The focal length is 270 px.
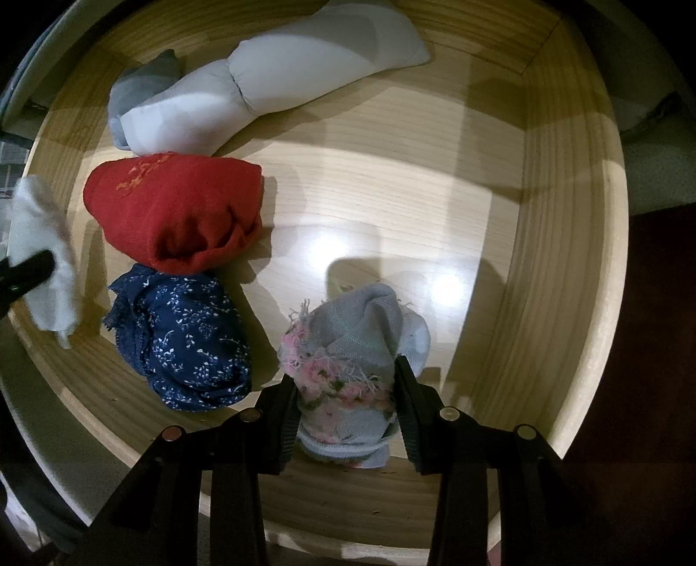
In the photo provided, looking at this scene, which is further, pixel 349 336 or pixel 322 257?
pixel 322 257

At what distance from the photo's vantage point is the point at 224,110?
0.118 m

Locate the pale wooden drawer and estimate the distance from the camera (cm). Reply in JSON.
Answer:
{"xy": [544, 244], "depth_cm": 10.8}

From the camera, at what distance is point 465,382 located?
153 millimetres

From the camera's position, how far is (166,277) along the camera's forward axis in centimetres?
12.4

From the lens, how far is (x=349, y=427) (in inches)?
3.80

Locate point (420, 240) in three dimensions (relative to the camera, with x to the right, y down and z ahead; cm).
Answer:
(4.2, -3.1, 14.8)

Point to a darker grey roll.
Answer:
[144,87]

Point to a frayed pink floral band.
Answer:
[348,348]

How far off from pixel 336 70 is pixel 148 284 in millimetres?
168

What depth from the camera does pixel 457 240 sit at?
14.6cm

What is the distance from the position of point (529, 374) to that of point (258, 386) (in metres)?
0.162

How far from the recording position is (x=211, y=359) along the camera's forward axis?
12.1 cm

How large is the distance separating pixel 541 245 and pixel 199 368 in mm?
189

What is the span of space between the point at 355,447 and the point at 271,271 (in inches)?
4.32

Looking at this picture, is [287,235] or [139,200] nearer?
[139,200]

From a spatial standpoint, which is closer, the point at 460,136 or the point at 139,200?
the point at 139,200

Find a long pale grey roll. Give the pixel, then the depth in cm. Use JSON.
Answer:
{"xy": [270, 83], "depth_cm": 11.4}

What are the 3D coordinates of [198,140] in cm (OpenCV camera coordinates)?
(-9.3, -9.7, 12.8)

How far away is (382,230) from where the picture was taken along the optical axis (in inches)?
5.91

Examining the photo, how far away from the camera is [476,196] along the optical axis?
142 mm
